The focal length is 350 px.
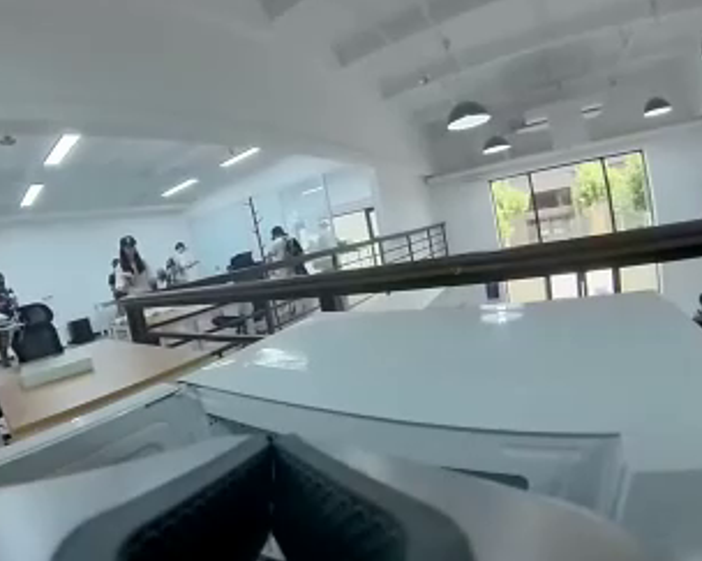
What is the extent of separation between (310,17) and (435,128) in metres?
3.19

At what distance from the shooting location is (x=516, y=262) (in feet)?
2.77

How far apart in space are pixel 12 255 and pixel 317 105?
17.322 ft

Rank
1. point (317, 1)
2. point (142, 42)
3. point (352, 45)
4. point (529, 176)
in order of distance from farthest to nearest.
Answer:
point (529, 176), point (352, 45), point (317, 1), point (142, 42)

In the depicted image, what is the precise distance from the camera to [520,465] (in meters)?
0.18

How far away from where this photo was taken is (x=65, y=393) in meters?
1.01

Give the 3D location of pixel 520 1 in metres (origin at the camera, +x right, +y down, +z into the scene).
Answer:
(2.312, -3.449, 3.621)

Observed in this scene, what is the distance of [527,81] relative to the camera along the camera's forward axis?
5275mm

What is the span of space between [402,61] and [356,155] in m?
1.66

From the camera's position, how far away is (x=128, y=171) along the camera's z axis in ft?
16.12

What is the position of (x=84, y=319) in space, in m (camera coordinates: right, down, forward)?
(-4.265, 0.685, 4.588)

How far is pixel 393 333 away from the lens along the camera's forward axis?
0.39 meters

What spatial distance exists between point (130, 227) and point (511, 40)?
6.66 metres

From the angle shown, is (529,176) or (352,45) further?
(529,176)

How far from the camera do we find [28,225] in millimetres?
4103

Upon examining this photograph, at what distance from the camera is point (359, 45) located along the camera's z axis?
4.28 meters

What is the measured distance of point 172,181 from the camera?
5.25 metres

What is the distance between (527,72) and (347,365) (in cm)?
681.0

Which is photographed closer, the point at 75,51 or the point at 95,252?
the point at 75,51

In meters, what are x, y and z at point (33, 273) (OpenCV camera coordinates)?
(-4.994, -0.075, 4.126)

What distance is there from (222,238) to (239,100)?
8.281 feet

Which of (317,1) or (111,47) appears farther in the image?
(317,1)

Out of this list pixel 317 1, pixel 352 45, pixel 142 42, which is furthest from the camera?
pixel 352 45
